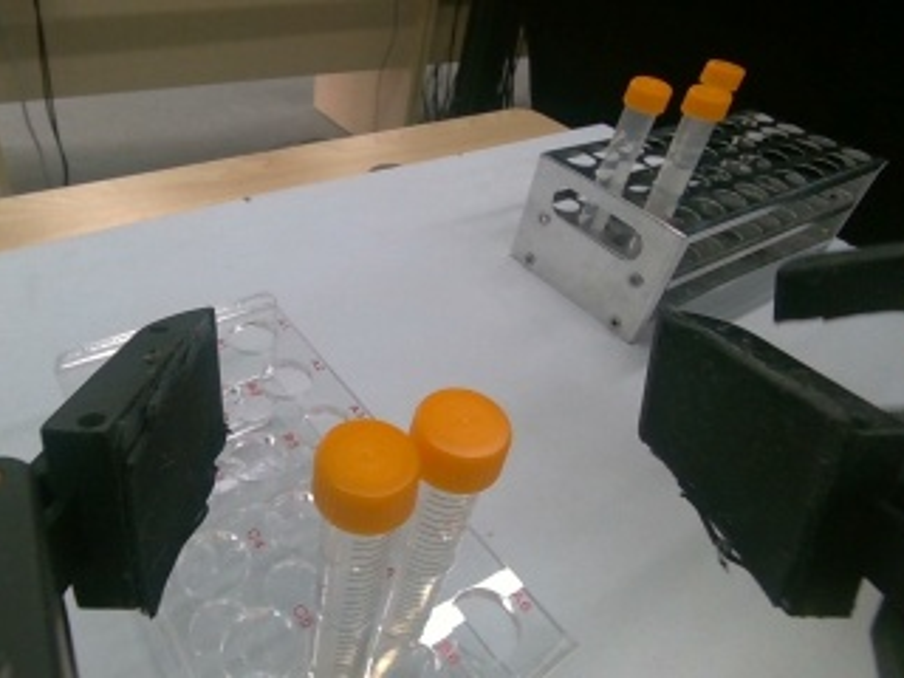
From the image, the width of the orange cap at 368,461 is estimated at 1.9 centimetres.
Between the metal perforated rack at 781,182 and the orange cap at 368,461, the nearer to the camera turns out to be the orange cap.
